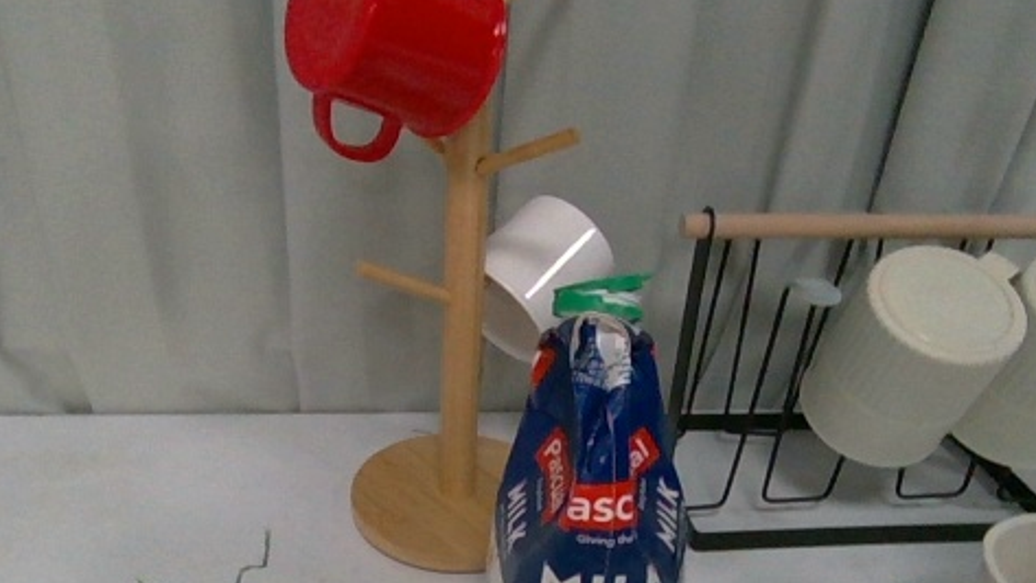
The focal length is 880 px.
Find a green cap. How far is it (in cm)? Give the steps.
Pixel: (616, 294)
Edge pixels: (555, 298), (640, 298)
Size in the image = 640 - 555 = 85 px
Real size ~ 2.8 cm
Depth = focal length * real size / size in the image = 880 * 2.8 / 85 = 29.0 cm
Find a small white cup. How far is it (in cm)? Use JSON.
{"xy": [548, 246], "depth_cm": 46.6}
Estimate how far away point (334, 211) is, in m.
0.51
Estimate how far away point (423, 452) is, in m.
0.56
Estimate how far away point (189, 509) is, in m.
0.53
